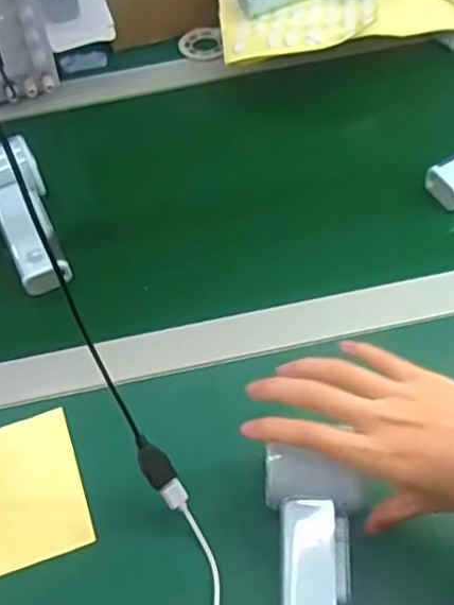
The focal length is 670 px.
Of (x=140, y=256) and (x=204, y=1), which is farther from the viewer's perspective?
(x=140, y=256)

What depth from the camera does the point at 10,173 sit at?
603 mm

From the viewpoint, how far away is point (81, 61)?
754mm

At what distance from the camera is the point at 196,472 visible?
49.9 centimetres

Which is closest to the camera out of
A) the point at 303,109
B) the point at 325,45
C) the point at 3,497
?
the point at 3,497

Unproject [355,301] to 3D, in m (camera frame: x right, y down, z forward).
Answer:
(0.100, 0.000, 0.533)

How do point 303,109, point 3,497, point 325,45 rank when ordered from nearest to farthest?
point 3,497 → point 325,45 → point 303,109

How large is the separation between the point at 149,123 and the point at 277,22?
215 mm

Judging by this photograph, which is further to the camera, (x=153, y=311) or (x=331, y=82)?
(x=153, y=311)

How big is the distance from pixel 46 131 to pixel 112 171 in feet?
0.311

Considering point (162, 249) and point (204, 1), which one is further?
point (162, 249)

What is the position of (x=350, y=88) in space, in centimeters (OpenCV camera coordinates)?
(14.5, -25.2, 81.7)

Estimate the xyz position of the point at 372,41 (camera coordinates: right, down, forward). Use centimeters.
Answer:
(14.9, -26.6, 71.0)

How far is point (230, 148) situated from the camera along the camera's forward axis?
2.820ft

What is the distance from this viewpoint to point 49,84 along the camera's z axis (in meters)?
0.713

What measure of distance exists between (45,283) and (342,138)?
44.6 centimetres

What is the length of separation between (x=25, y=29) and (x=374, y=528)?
54.1cm

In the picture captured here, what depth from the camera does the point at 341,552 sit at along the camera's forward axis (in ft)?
1.306

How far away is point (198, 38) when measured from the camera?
2.535 feet

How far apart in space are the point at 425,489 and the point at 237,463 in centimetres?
17.8

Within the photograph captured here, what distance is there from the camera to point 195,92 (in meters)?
0.826

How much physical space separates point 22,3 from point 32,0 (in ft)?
0.034

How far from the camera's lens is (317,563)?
394 mm
